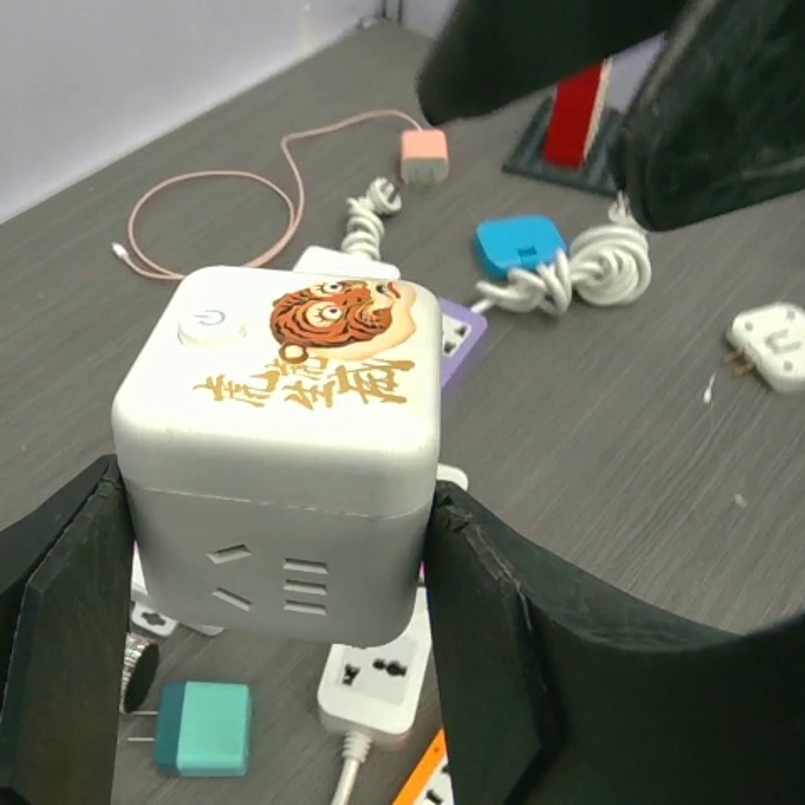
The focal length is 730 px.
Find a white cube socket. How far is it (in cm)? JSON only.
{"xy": [277, 453], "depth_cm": 11.3}
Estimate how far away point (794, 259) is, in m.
0.58
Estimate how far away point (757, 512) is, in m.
0.44
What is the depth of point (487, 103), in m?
0.17
